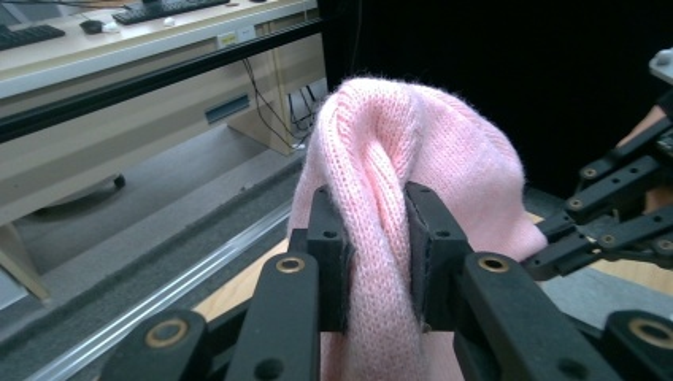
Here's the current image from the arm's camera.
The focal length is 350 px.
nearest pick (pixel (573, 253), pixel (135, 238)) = Pixel (573, 253)
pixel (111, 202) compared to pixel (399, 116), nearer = Pixel (399, 116)
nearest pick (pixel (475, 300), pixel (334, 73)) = Pixel (475, 300)
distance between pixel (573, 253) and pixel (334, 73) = 1404 mm
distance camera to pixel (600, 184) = 201 mm
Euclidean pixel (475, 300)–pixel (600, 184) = 189 mm
